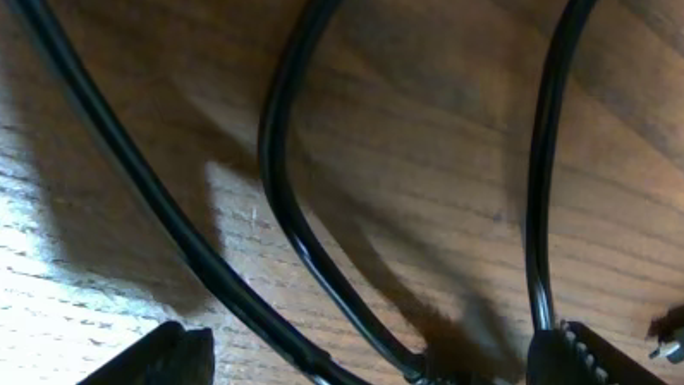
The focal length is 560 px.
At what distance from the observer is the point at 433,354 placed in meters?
0.13

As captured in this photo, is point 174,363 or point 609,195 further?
point 609,195

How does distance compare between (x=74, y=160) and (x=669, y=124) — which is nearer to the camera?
(x=74, y=160)

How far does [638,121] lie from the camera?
114 millimetres

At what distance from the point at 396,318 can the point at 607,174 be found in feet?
0.18

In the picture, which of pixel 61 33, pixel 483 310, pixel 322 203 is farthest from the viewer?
pixel 483 310

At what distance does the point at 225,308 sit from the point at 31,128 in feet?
0.15

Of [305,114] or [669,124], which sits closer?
[305,114]

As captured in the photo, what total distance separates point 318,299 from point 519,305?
1.92 inches

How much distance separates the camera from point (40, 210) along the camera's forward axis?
91 mm

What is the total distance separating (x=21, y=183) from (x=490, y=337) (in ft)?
0.33

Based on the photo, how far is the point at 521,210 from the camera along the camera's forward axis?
117mm

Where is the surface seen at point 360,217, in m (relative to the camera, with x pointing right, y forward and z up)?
(0.004, 0.107, -0.005)

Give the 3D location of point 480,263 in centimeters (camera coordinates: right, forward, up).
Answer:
(3.0, 12.1, -1.5)

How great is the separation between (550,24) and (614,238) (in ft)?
0.18

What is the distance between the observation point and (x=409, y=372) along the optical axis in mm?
118

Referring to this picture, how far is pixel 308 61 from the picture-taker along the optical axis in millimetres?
89

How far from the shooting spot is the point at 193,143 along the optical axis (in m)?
0.09

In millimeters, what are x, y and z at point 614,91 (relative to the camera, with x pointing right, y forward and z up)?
(55, 109, 20)

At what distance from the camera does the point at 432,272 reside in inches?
4.65

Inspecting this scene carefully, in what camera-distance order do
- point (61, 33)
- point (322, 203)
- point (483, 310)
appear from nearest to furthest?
point (61, 33) < point (322, 203) < point (483, 310)

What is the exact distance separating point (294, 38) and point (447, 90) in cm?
3.0

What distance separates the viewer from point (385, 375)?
128 mm
